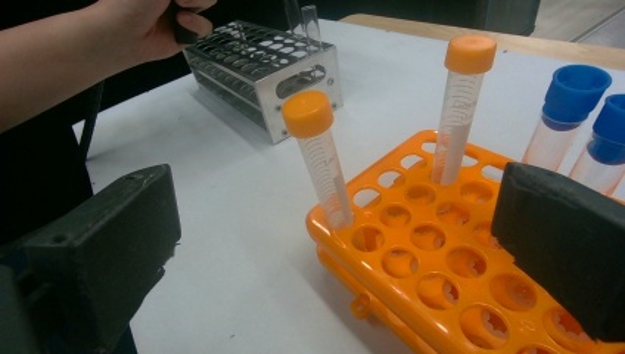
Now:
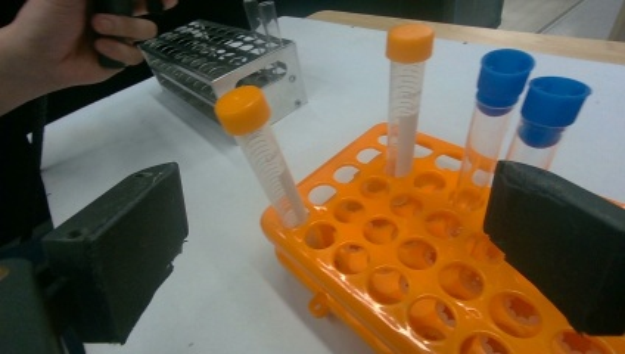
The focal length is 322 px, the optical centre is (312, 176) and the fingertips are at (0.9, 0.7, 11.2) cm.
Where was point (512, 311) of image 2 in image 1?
[561, 327]
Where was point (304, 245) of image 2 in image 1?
[351, 247]
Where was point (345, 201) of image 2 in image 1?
[390, 205]
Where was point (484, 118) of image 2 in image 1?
[548, 132]
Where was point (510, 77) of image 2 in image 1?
[584, 93]
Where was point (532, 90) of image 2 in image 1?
[608, 107]
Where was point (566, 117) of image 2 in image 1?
out of view
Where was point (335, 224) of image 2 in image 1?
[381, 228]
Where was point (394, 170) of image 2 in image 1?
[440, 178]
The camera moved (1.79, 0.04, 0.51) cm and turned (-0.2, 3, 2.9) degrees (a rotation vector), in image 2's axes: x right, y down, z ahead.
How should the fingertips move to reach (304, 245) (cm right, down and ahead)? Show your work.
In image 1: (351, 247)
Lens distortion: small
Corrected for the turn = (351, 247) rotated by (0.2, -3, -2.9) degrees = (337, 244)
Disparity in x = 337 - 304 = 33 px
Pixels from centre = 337 - 312 = 25 px
Depth = (focal length * move right - pixels from centre * move ahead) / disparity = (322 * 1.79 - 25 * 0.51) / 33 = (576.38 - 12.75) / 33 = 563.63 / 33 = 17.1 cm
Right of the camera = (x - centre x) * depth / focal length = (304 - 312) * 17.1 / 322 = -0.4 cm
Down from the camera = (y - centre y) * depth / focal length = (245 - 176) * 17.1 / 322 = 3.7 cm
From the fingertips = (right, down, depth) - fingertips = (-0.4, 3.7, 17.1) - (0.9, 0.7, 11.2) = (-1.3, 3.0, 5.9) cm
Between the fingers? no
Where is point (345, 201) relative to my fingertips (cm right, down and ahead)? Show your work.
In image 1: (390, 205)
Lens distortion: small
Corrected for the turn = (390, 205) rotated by (0.2, -3, -2.9) degrees = (374, 200)
Disparity in x = 374 - 345 = 29 px
Pixels from centre = 374 - 312 = 62 px
Depth = (focal length * move right - pixels from centre * move ahead) / disparity = (322 * 1.79 - 62 * 0.51) / 29 = (576.38 - 31.62) / 29 = 544.76 / 29 = 18.8 cm
Right of the camera = (x - centre x) * depth / focal length = (345 - 312) * 18.8 / 322 = 1.9 cm
Down from the camera = (y - centre y) * depth / focal length = (201 - 176) * 18.8 / 322 = 1.5 cm
From the fingertips = (right, down, depth) - fingertips = (1.9, 1.5, 18.8) - (0.9, 0.7, 11.2) = (1.0, 0.8, 7.6) cm
Between the fingers? no
